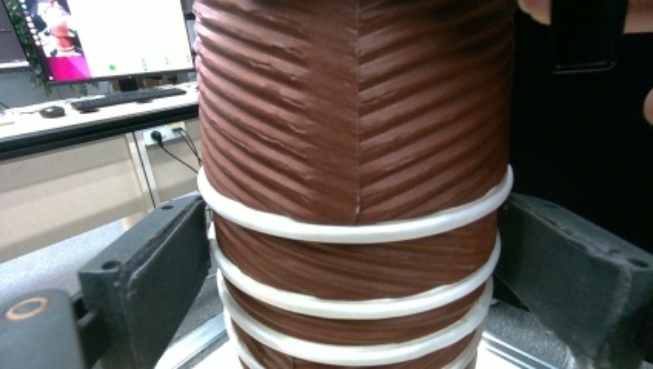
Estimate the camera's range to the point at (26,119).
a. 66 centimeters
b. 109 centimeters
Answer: b
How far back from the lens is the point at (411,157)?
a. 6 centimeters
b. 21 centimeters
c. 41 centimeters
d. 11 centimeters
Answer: a
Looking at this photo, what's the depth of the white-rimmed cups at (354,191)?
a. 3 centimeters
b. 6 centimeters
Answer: b
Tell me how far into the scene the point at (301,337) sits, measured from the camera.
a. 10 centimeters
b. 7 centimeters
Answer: b
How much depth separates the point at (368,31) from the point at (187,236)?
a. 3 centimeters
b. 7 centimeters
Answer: a
